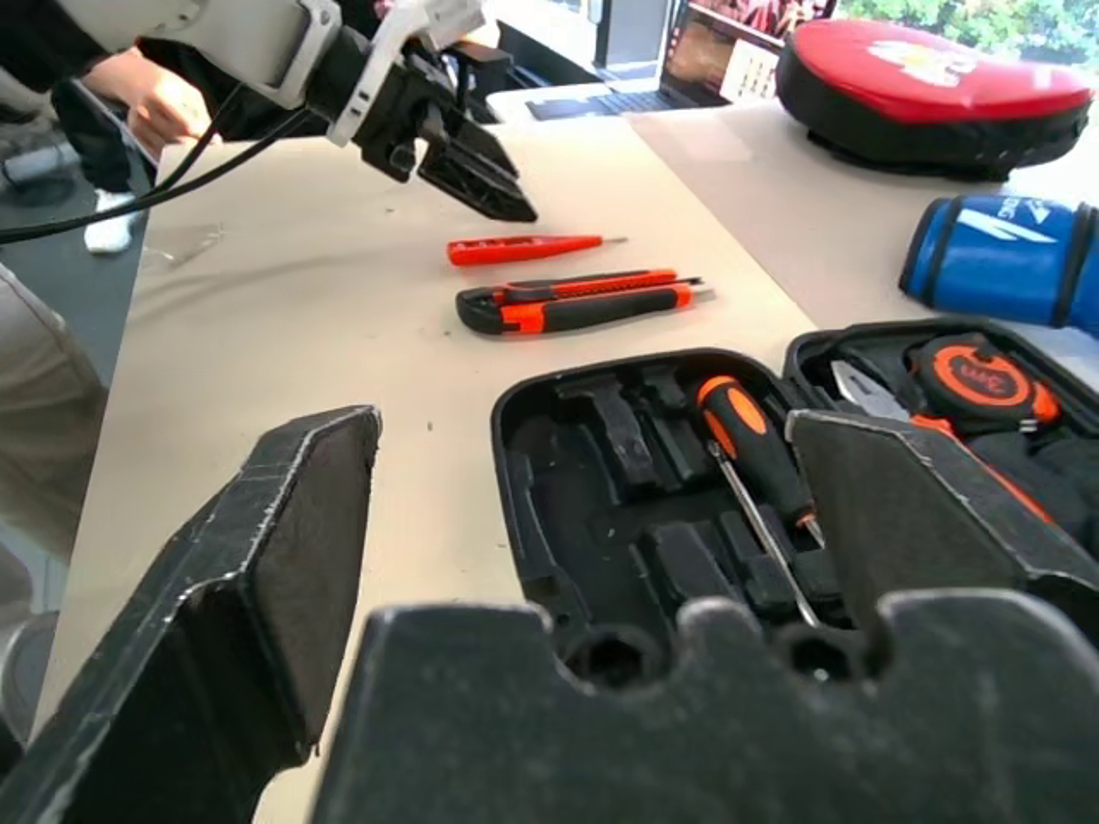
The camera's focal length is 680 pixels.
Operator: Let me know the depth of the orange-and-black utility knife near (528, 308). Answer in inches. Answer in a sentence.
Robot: The range from the camera to the orange-and-black utility knife near (528, 308) is 14.6 inches.
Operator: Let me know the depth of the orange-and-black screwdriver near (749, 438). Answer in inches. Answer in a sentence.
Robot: The range from the camera to the orange-and-black screwdriver near (749, 438) is 11.5 inches.
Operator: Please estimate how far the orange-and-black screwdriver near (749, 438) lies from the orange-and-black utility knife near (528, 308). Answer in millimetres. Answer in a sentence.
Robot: Going straight from the orange-and-black screwdriver near (749, 438) to the orange-and-black utility knife near (528, 308) covers 142 millimetres.
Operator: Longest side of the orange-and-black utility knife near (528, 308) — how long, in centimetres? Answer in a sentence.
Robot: Lengthwise, the orange-and-black utility knife near (528, 308) comes in at around 14.4 centimetres.
